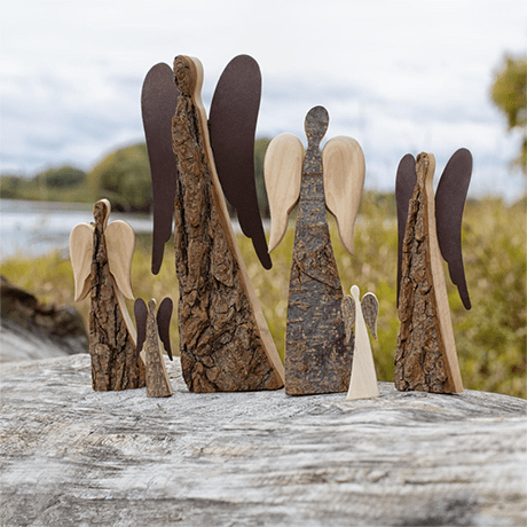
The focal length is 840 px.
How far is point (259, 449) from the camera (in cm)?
63.0
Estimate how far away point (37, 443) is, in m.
0.72
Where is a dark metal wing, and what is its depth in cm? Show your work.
Location: (238, 144)
Edges: (231, 60), (266, 268)
Size in the image = √((266 - 231)² + (268 - 60)²) = 211 px
True size ≈ 18.7 cm
Depth = focal length · true size / size in the image = 840 · 18.7 / 211 = 74.4 cm
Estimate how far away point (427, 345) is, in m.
0.69
